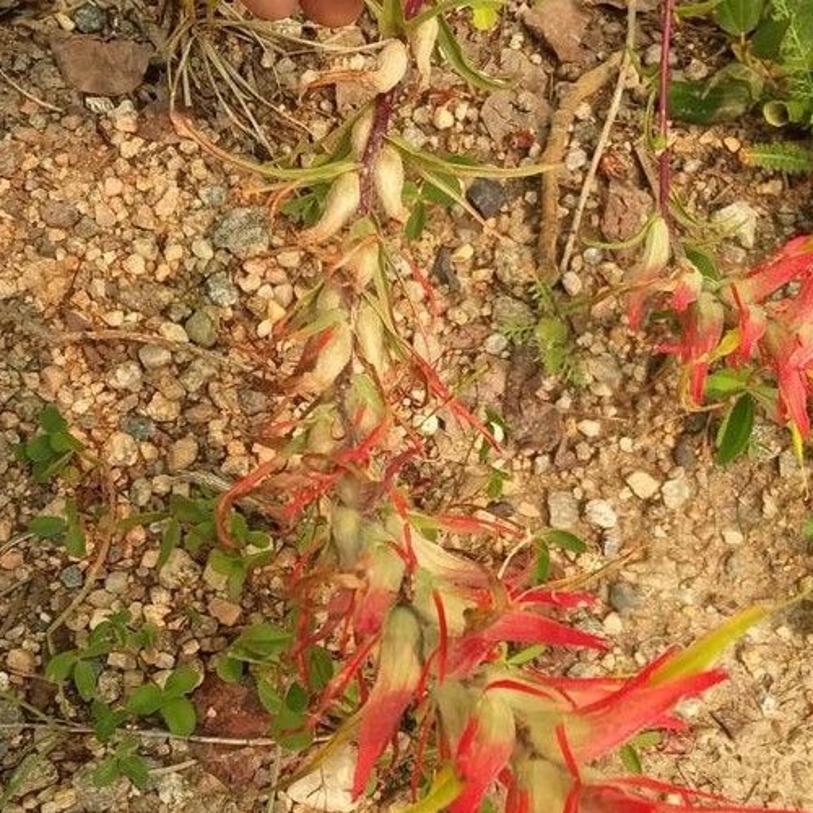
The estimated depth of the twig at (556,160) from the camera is 56 cm.
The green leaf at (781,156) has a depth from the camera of 55 cm.
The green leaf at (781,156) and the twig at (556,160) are 6 cm apart.
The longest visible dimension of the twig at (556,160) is 7 cm.
